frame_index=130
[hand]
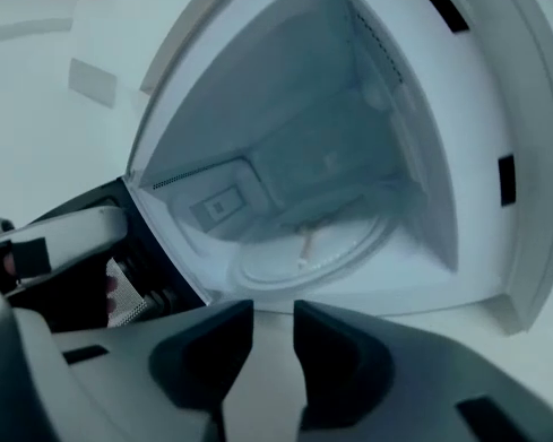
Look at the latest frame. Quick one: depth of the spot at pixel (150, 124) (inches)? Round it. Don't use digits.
Five inches
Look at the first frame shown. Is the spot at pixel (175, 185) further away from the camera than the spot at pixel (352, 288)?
Yes
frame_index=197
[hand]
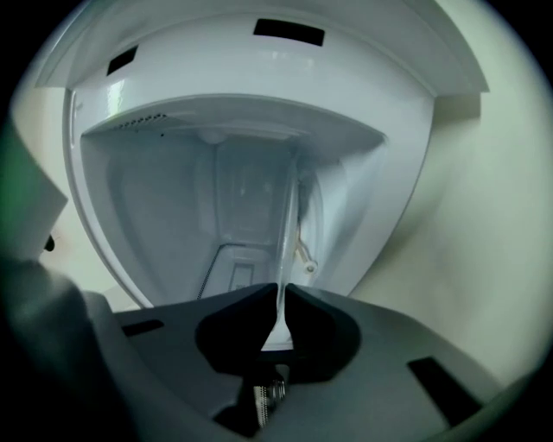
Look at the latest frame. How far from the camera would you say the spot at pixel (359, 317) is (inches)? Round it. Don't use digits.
Two inches
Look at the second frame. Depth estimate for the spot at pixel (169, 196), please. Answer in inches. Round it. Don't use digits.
Six inches
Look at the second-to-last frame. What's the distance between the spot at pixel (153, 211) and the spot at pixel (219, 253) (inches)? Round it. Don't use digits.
Five inches
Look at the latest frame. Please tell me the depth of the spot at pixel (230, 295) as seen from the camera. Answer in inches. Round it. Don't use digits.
Three inches
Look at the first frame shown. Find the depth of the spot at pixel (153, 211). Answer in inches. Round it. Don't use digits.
Eight inches
